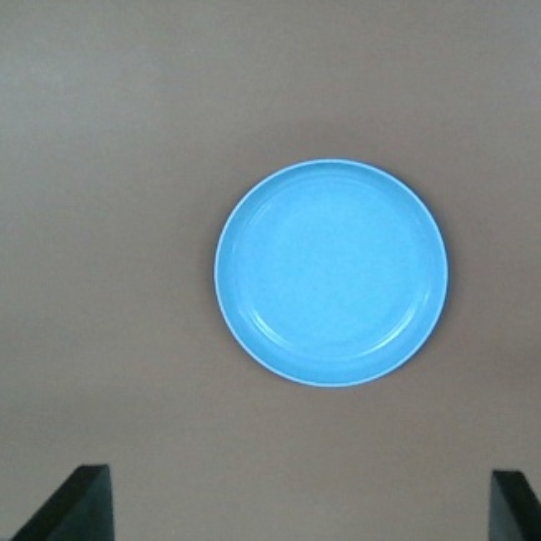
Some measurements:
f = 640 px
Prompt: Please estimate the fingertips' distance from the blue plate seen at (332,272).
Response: 39.8 cm, roughly.

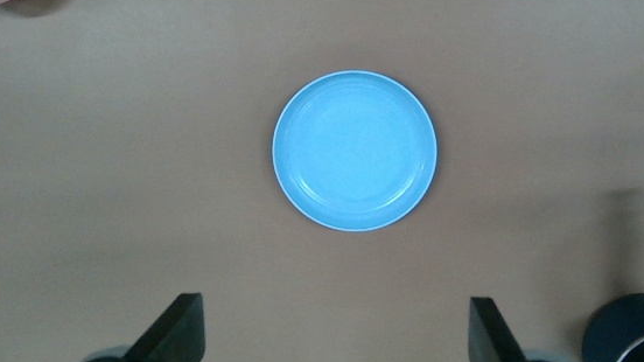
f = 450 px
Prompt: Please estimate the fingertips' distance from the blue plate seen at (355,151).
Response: 39.7 cm, roughly.

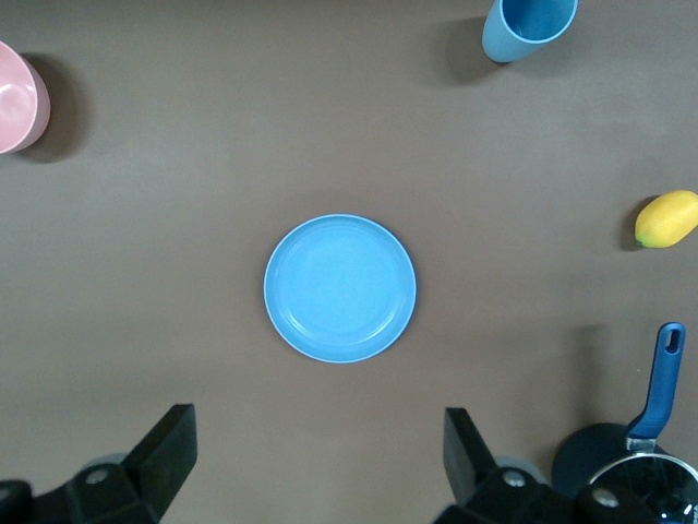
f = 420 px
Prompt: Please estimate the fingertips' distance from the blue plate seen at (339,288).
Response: 40.0 cm, roughly.

